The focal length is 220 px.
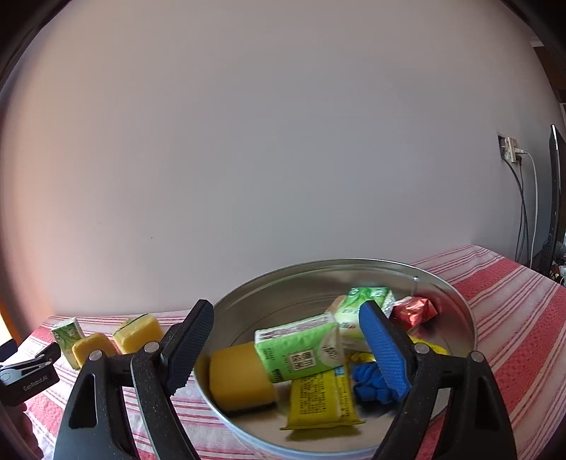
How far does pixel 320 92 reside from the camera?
0.33 metres

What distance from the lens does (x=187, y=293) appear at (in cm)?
40.5

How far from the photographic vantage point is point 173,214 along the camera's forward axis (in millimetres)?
366

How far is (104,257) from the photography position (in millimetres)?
370

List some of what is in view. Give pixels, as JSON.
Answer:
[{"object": "yellow packet", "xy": [320, 398]}]

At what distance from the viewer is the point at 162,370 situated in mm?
61

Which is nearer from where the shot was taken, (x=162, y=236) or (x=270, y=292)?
(x=270, y=292)

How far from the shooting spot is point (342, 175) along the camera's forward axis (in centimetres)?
37.9

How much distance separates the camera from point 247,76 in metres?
0.31

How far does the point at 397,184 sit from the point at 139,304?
0.62m

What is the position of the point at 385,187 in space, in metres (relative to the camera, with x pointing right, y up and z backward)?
(0.205, 0.113, -0.393)

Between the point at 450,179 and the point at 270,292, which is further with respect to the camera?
the point at 450,179

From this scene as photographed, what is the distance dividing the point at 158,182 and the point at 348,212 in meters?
0.36

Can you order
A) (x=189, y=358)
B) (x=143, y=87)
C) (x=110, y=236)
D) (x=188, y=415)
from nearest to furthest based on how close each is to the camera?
1. (x=189, y=358)
2. (x=188, y=415)
3. (x=143, y=87)
4. (x=110, y=236)

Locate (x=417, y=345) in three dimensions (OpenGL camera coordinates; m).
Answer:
(0.053, -0.041, -0.068)

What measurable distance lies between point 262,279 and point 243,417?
19.3 cm

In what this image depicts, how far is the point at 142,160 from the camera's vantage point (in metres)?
0.33

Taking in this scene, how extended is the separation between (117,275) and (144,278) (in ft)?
0.25
